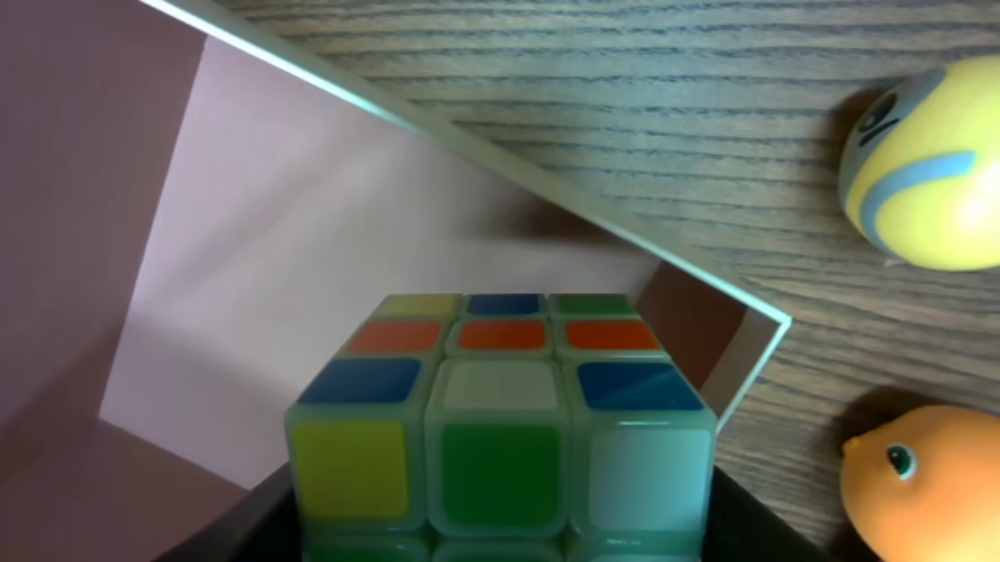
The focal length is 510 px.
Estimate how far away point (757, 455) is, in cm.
20.3
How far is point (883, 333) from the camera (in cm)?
18.7
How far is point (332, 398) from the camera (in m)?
0.065
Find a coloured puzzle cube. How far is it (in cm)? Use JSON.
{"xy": [497, 408], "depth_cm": 6.2}
